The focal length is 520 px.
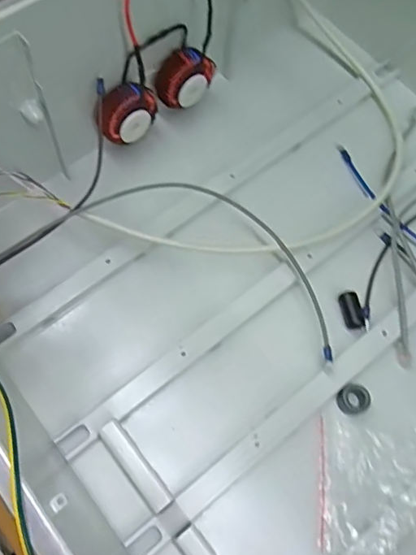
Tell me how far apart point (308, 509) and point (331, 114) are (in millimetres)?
455

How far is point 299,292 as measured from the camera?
0.564 meters

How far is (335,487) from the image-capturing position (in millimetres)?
491

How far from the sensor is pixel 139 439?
502mm

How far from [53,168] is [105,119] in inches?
3.49

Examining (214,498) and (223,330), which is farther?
(223,330)

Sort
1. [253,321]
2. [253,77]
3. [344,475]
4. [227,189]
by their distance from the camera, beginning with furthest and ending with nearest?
[253,77] > [227,189] > [253,321] > [344,475]

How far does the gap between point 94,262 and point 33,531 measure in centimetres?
32.3

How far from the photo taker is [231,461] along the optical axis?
1.625 feet

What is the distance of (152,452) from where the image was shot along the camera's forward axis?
0.497 metres

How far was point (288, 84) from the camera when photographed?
68.5cm

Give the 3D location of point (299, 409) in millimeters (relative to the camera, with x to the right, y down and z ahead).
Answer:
(88, 128, 516)

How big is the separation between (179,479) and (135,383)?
0.321 feet

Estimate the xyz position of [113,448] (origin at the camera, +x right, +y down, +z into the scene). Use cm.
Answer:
(-8.4, 15.1, 45.8)

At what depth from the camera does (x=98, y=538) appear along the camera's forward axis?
1.512 feet

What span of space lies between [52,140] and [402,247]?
0.394 m

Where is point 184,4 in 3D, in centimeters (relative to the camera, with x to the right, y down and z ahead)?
(-2.4, -27.3, 52.4)

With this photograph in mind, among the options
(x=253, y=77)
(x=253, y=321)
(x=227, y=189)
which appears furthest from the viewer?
(x=253, y=77)

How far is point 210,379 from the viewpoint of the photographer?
1.715 feet

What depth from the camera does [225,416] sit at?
0.511 metres

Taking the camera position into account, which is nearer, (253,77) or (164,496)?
(164,496)

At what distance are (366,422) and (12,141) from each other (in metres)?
0.445

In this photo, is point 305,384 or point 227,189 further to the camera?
point 227,189
